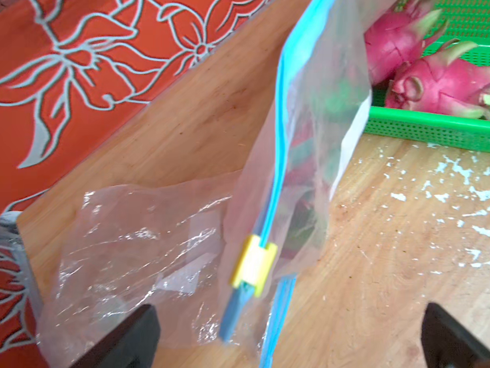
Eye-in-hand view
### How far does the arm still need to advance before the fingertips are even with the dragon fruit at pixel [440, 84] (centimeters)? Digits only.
28.1

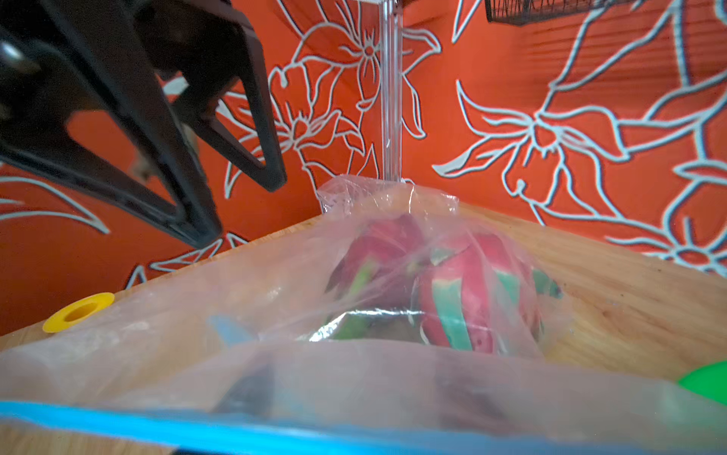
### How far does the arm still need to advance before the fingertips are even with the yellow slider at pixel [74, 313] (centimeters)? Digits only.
14.8

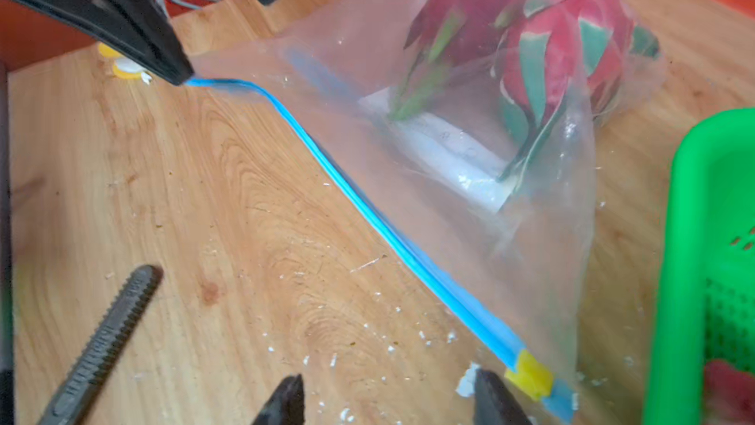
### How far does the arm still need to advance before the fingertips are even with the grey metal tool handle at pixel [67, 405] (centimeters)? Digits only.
7.6

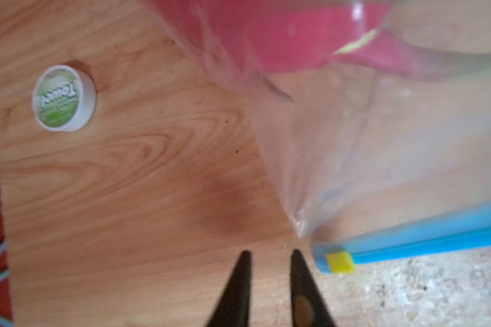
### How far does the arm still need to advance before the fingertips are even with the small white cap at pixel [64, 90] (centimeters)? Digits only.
9.4

